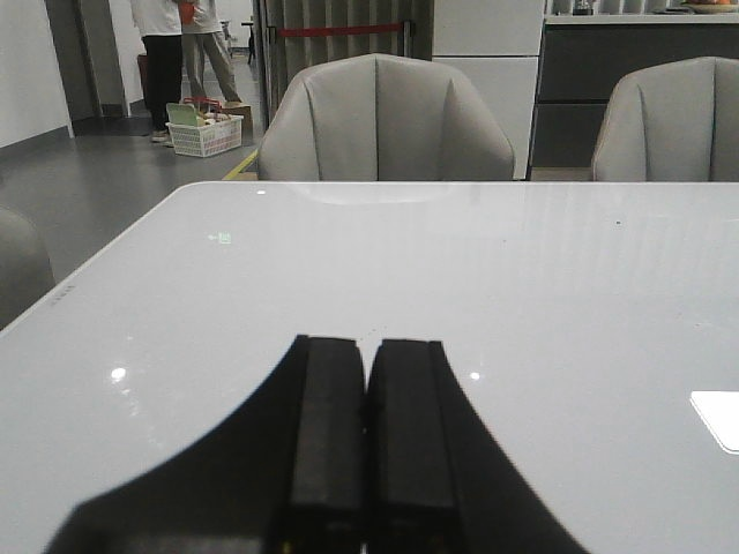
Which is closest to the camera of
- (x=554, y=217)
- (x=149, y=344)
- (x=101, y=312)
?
(x=149, y=344)

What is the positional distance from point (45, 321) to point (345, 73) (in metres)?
0.77

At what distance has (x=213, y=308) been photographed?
528 millimetres

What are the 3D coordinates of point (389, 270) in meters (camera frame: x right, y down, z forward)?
(0.020, 0.020, 0.599)

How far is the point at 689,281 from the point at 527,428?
0.30 metres

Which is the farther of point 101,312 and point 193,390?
point 101,312

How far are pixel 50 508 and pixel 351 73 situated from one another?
37.39 inches

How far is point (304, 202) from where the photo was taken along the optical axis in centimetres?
81.1

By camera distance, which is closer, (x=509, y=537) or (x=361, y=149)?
(x=509, y=537)

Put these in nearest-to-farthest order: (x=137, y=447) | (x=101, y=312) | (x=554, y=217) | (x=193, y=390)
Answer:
(x=137, y=447) → (x=193, y=390) → (x=101, y=312) → (x=554, y=217)

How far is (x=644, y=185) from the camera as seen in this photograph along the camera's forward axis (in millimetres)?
861

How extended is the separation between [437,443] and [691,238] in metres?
0.69

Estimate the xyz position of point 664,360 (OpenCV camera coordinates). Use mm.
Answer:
(228, 85, 442)

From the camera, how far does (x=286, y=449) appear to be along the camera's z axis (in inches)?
3.06

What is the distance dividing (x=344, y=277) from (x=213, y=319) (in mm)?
140

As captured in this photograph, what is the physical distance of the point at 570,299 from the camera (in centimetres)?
53.4

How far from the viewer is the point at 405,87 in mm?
1122

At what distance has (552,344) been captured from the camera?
0.47 metres

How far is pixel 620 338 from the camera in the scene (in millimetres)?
471

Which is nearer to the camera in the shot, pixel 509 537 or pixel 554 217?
pixel 509 537

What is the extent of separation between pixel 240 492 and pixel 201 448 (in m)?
0.01

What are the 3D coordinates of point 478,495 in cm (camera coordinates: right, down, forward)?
(1.4, 3.1, 7.3)

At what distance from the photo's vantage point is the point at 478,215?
751 mm
